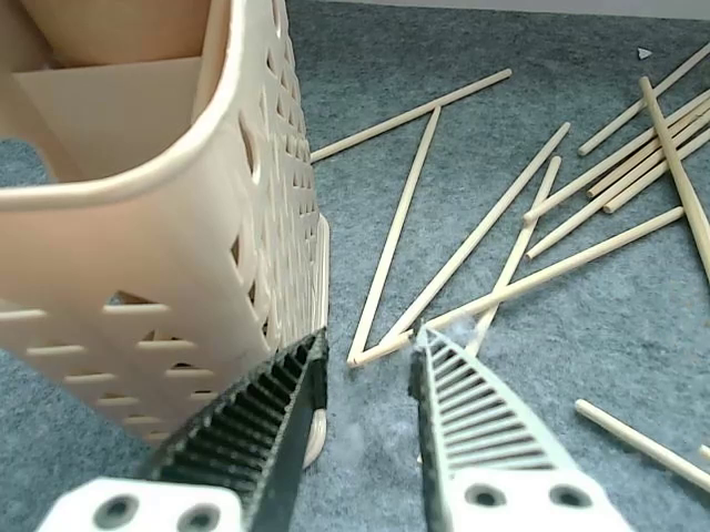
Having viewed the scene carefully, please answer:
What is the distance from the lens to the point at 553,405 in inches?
8.60

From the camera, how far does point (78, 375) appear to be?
0.134m

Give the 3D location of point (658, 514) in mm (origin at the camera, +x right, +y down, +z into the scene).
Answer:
(121, 99, 195)

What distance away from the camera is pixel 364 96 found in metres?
0.338

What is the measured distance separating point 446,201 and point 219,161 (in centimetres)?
21.2

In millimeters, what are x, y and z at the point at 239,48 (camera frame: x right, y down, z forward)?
(-22, -43, 103)

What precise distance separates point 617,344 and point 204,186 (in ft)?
0.712

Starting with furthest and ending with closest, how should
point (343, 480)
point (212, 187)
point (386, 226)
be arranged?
1. point (386, 226)
2. point (343, 480)
3. point (212, 187)

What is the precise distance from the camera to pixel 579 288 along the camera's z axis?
254 mm

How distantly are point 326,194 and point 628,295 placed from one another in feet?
0.543

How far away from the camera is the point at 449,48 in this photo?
1.241 feet

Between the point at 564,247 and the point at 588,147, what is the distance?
86mm

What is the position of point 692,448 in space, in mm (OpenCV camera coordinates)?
(145, 79, 210)

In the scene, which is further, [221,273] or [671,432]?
[671,432]

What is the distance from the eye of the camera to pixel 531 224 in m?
0.279

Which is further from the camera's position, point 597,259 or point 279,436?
point 597,259

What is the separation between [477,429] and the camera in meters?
0.094

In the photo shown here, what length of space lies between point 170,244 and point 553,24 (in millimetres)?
411

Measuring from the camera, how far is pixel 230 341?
0.125 metres

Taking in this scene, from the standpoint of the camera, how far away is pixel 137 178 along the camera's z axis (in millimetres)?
81

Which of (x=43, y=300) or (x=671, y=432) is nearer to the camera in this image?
(x=43, y=300)

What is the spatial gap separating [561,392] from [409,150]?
0.166 meters

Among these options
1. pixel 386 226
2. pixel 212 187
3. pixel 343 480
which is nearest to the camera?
pixel 212 187
